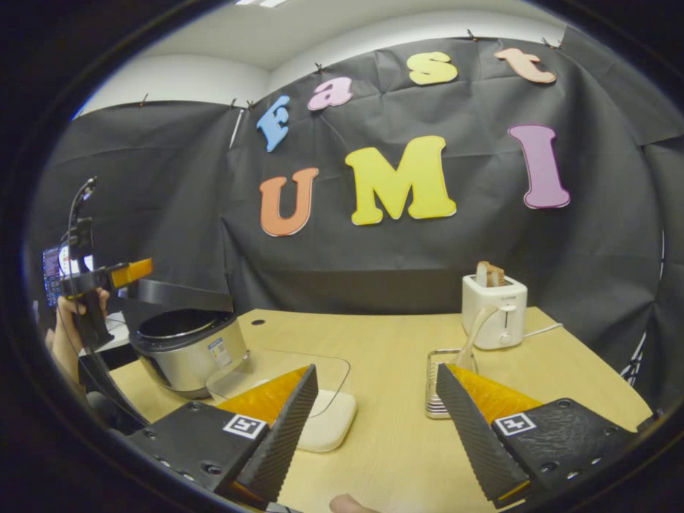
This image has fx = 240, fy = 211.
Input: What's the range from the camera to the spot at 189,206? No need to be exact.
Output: 106 centimeters.
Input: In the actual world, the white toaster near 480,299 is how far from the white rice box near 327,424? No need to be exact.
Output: 41 centimeters.
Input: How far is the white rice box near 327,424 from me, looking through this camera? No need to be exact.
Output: 25 centimeters.
